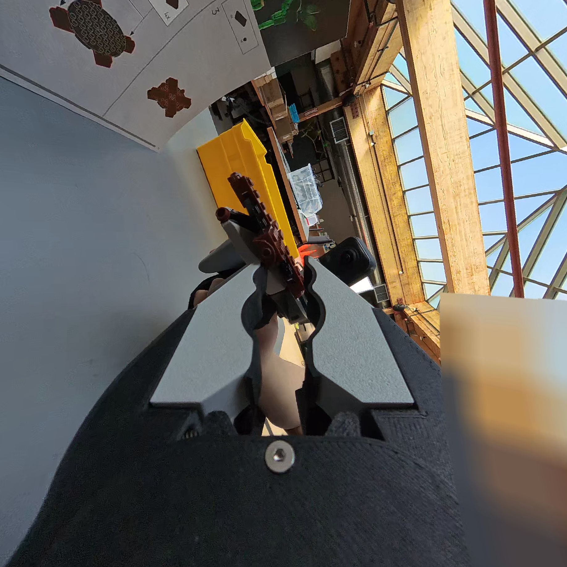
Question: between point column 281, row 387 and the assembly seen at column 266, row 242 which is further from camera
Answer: point column 281, row 387

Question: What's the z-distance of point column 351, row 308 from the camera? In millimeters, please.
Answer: 94

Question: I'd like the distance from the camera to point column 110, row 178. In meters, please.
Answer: 0.235

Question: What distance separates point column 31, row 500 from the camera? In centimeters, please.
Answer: 12.4

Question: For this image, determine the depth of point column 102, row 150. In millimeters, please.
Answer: 235

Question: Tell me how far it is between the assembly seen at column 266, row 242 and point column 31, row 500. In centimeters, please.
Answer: 17.1

